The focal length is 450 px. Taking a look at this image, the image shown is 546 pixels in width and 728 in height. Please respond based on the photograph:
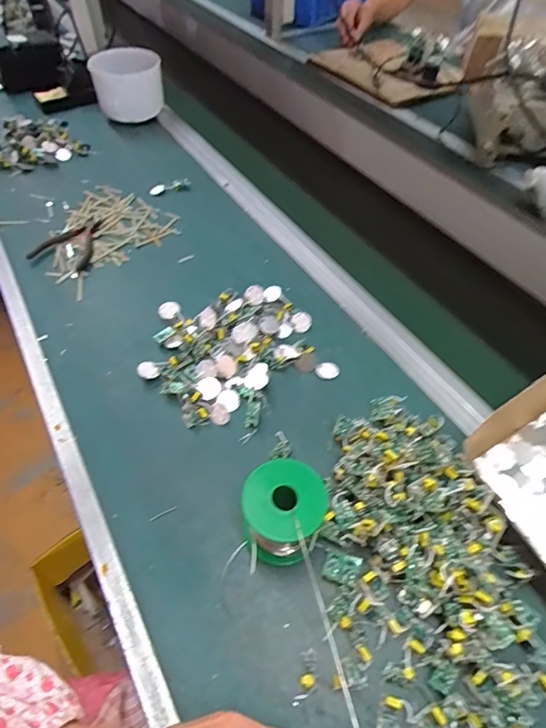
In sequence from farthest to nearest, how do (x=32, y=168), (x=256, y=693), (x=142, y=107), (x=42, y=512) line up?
(x=42, y=512) > (x=142, y=107) > (x=32, y=168) > (x=256, y=693)

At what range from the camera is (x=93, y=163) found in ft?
2.862

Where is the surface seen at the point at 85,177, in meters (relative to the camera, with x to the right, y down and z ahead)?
(-0.344, -0.342, 0.831)

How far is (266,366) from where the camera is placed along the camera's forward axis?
528 mm

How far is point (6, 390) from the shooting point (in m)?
1.436

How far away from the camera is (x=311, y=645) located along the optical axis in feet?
1.193

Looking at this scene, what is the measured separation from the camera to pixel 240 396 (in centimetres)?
51.3

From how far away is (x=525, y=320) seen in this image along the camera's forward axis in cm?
94.6

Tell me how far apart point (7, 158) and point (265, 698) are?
37.25 inches

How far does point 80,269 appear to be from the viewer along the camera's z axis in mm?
656

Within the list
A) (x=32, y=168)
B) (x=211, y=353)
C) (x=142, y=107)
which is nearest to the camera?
(x=211, y=353)

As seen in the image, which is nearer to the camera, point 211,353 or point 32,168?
point 211,353

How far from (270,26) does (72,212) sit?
961 mm

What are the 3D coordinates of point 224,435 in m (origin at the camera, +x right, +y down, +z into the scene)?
(-0.052, 0.077, 0.487)

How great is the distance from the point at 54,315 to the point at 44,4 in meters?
1.308

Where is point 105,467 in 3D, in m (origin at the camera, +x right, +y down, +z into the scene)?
(-0.171, 0.106, 0.465)

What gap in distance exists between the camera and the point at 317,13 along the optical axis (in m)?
1.364

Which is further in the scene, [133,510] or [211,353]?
[211,353]

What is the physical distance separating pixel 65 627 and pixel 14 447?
0.543 meters

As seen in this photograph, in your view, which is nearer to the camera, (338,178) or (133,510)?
(133,510)

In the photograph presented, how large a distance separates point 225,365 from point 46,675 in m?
0.316

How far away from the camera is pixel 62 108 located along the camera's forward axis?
3.315ft

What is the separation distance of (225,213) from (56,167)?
36.6 cm
